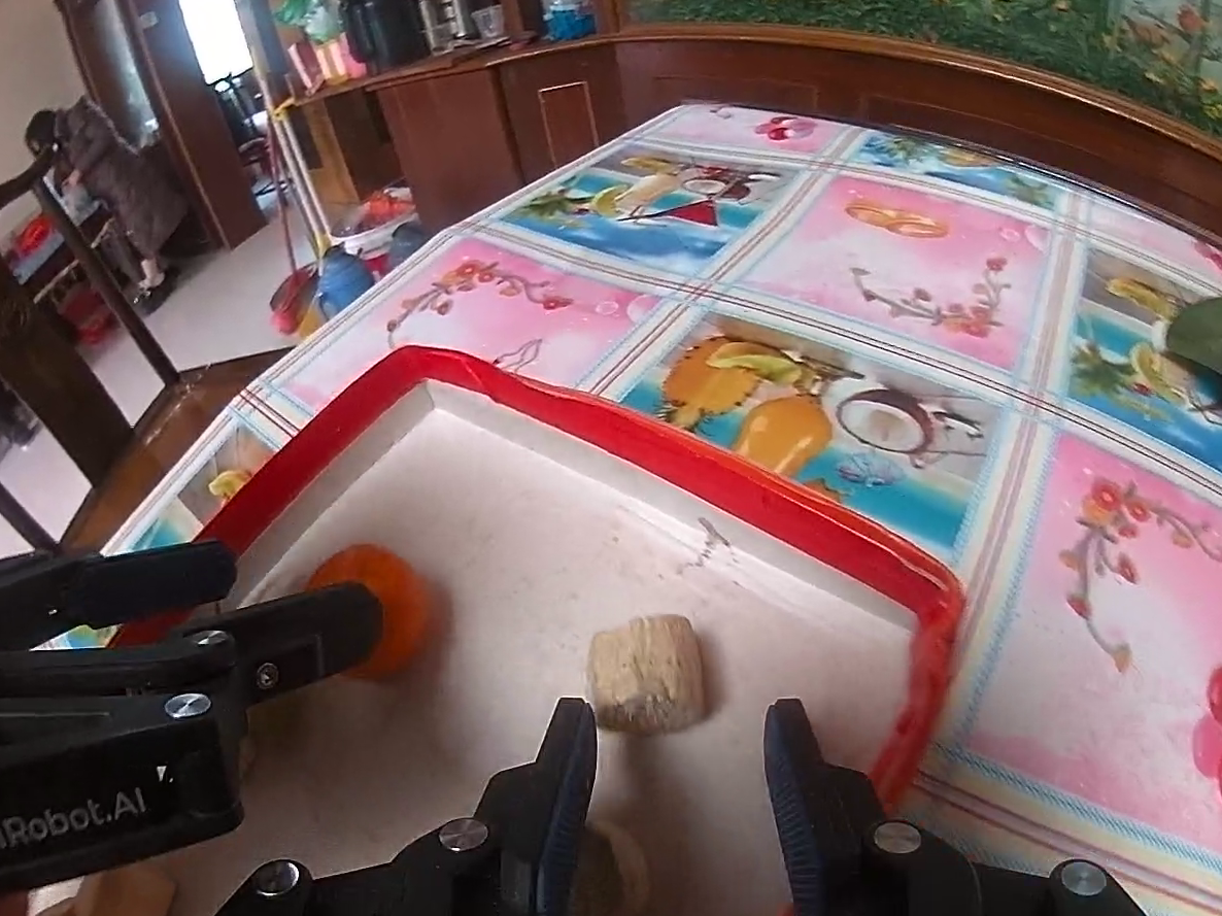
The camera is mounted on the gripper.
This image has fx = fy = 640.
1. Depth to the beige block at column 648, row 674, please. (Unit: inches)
approximately 5.3 in
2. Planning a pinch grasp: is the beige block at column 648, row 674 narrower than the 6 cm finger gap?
yes
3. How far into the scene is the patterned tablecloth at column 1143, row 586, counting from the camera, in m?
approximately 0.152 m
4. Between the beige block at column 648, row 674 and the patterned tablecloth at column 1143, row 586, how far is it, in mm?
approximately 148 mm
